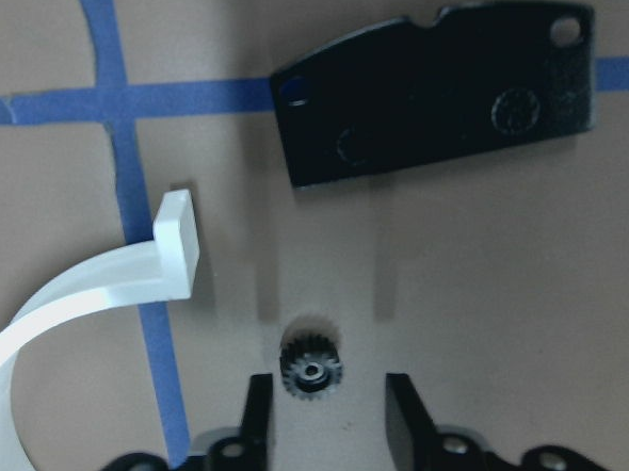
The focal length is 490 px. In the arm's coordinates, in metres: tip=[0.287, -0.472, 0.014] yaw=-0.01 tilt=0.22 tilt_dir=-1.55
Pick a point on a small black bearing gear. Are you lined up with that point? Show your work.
Small black bearing gear: pixel (310, 360)
Spot straight below the gripper: (325, 370)
Gap right in the image ~ -0.005 m
Gap up in the image ~ 0.004 m
Image right, in the arm's axes = (cos(yaw), sin(yaw)) = (cos(-0.01), sin(-0.01)) = (1.000, -0.010)
Image up, in the arm's axes = (-sin(yaw), cos(yaw)) = (0.010, 1.000)
Move = gap right * image right + gap up * image up = -0.005 * (1.000, -0.010) + 0.004 * (0.010, 1.000) = (-0.005, 0.004) m
Goal = tip + move = (0.287, -0.472) + (-0.005, 0.004) = (0.282, -0.468) m
Length of the move = sqrt((-0.005)**2 + 0.004**2) = 0.006 m
Lined up (within 0.02 m)? 0.006 < 0.02, so yes
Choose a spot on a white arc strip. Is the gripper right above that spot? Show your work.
White arc strip: pixel (149, 272)
Spot straight below the gripper: (325, 370)
Gap right in the image ~ -0.053 m
Gap up in the image ~ 0.046 m
Image right, in the arm's axes = (cos(yaw), sin(yaw)) = (cos(-0.01), sin(-0.01)) = (1.000, -0.010)
Image up, in the arm's axes = (-sin(yaw), cos(yaw)) = (0.010, 1.000)
Move = gap right * image right + gap up * image up = -0.053 * (1.000, -0.010) + 0.046 * (0.010, 1.000) = (-0.053, 0.047) m
Goal = tip + move = (0.287, -0.472) + (-0.053, 0.047) = (0.234, -0.425) m
Length of the move = sqrt((-0.053)**2 + 0.047**2) = 0.071 m
Lined up (within 0.02 m)? 0.071 >= 0.02, so no
